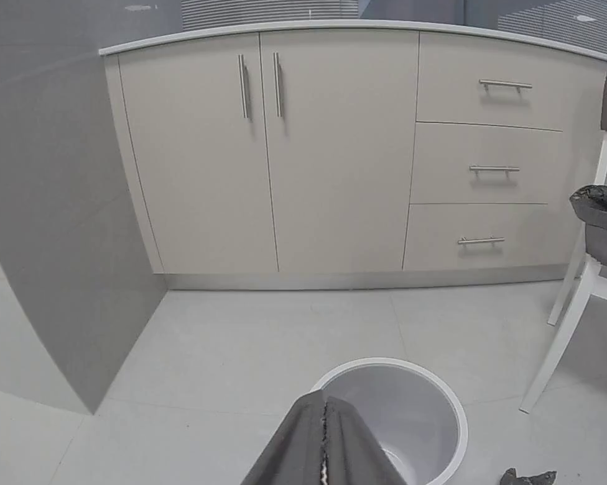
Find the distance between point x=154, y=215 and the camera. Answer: 0.908 metres
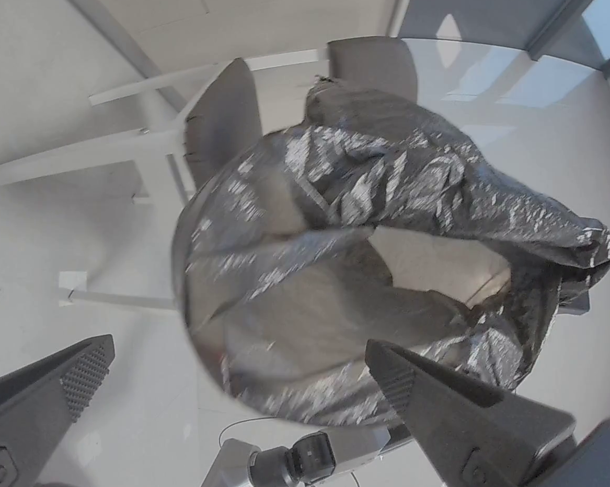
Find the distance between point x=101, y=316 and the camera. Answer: 0.581 metres
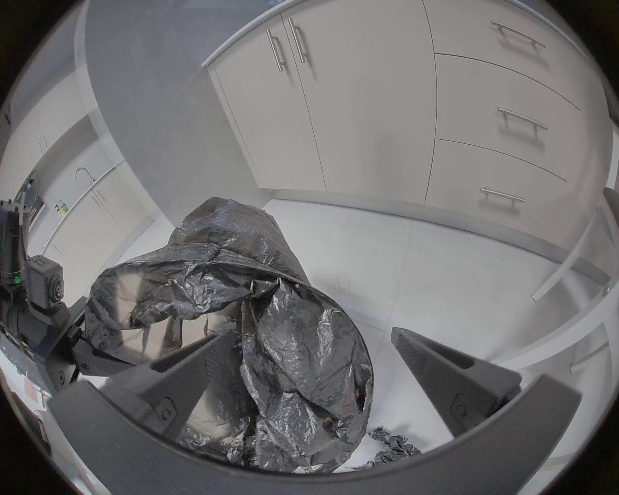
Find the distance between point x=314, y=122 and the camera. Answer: 0.473 metres
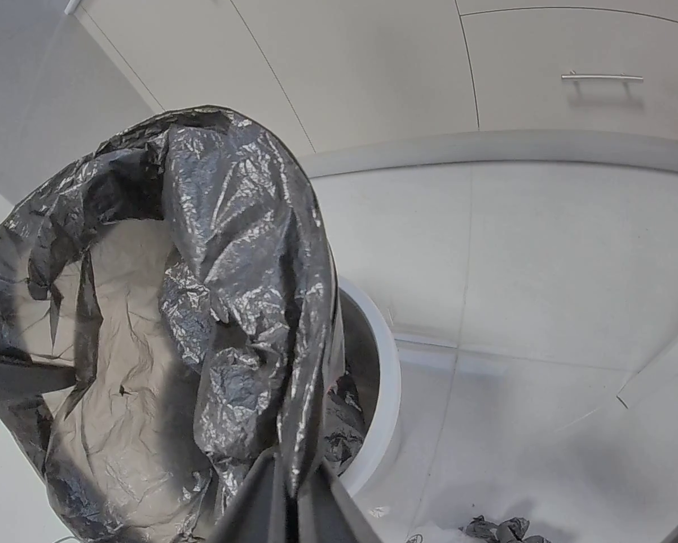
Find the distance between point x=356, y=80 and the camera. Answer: 0.534 metres
